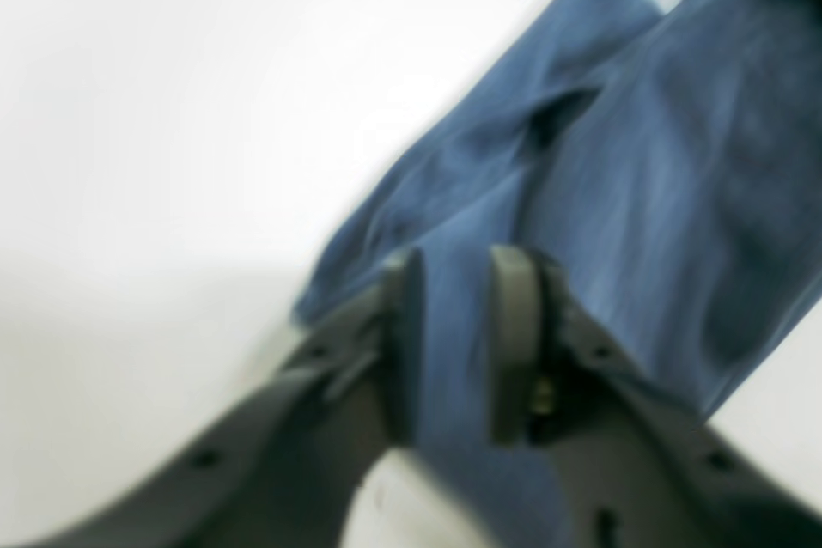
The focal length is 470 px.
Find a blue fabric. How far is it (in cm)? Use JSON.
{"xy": [693, 148], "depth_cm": 22.4}
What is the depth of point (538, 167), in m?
0.215
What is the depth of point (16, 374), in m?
0.202
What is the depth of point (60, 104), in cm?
19.9
